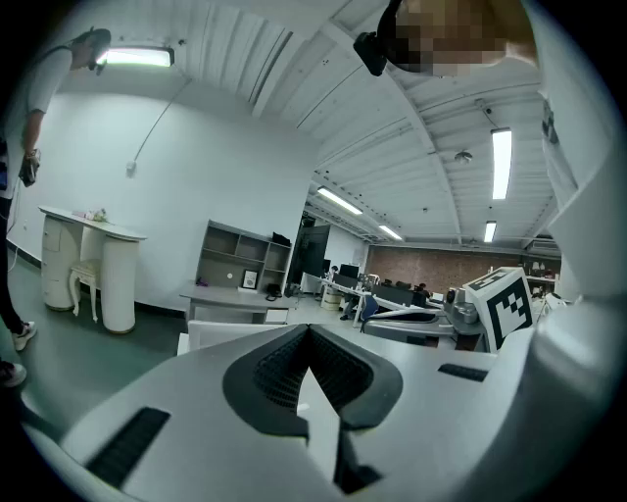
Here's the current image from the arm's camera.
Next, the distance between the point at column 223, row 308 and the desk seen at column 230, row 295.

0.17 metres

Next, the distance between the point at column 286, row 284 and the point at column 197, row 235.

1.32 metres

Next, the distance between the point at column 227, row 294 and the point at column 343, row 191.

3.09 metres

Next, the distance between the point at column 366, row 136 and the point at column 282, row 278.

2.16 metres

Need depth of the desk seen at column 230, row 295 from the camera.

1.17 metres

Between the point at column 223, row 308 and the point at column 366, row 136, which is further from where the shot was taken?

The point at column 366, row 136

